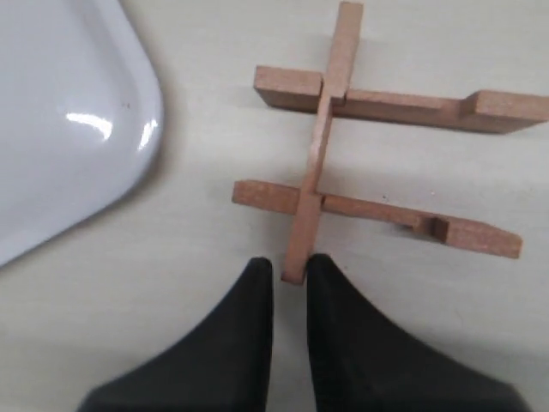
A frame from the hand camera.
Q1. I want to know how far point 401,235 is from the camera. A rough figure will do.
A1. 14 centimeters

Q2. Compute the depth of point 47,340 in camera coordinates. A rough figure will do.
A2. 15 centimeters

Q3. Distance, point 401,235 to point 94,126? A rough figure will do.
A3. 11 centimeters

